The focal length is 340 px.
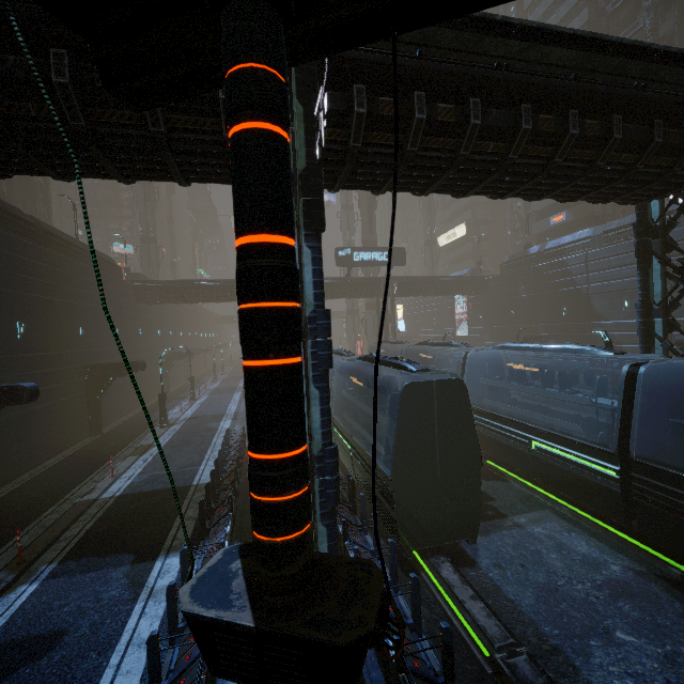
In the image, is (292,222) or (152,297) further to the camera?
(152,297)

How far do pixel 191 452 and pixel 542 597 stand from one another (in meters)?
16.8

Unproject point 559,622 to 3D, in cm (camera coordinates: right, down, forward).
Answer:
(525, 677, 825)

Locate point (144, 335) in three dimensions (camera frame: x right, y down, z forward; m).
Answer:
(-20.88, -0.74, 36.22)

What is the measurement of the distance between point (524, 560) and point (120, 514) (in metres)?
13.8

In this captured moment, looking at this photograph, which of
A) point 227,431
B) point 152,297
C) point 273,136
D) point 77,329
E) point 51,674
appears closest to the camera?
point 273,136

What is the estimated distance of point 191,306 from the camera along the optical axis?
63.6 metres

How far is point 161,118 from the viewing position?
21.2ft

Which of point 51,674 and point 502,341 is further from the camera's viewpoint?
point 502,341

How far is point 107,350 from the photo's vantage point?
1054 inches

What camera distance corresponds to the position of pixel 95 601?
8.28 meters

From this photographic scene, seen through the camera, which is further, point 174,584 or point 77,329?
point 77,329

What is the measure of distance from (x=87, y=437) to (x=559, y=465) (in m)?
27.3

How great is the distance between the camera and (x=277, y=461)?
1428 mm

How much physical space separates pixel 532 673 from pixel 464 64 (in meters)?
12.3

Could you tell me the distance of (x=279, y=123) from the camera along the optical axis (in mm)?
1438

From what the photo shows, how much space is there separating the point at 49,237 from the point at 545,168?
1030 inches

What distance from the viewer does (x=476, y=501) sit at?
9.90 m

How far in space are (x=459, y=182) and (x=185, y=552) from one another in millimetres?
11700

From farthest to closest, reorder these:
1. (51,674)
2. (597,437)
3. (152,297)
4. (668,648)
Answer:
1. (152,297)
2. (597,437)
3. (668,648)
4. (51,674)

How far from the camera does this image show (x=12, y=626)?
7.64 meters

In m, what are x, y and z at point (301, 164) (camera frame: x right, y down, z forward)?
(-0.84, -3.75, 7.20)

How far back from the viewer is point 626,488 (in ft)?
33.1
